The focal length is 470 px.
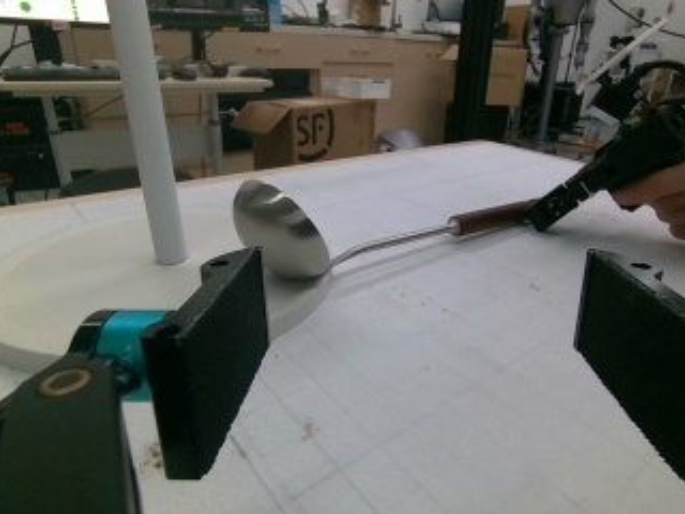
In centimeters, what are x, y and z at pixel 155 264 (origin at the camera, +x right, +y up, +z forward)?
(-12.0, -0.5, 30.9)

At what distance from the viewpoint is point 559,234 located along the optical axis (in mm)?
393

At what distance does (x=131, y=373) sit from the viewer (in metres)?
0.076

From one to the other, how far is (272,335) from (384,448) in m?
0.092

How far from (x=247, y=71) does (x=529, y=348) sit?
179.5 cm

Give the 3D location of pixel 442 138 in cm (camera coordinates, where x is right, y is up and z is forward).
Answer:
(77.8, 92.2, 355.5)

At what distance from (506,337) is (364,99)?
199.7 cm

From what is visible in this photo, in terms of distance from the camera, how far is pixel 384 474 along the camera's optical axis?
0.576 ft

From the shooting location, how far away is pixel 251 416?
0.664 feet

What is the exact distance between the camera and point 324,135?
2.007m

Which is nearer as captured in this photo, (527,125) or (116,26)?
(116,26)

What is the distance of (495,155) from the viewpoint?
26.28 inches

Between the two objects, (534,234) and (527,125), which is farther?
(527,125)

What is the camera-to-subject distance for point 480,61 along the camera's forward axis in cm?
140.6

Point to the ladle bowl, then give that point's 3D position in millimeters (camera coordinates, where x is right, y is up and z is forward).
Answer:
(279, 230), at (-34, 15, 257)

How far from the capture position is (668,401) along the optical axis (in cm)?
7.1

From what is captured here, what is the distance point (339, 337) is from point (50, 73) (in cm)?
165.1

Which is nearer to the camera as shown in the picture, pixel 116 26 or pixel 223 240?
pixel 116 26
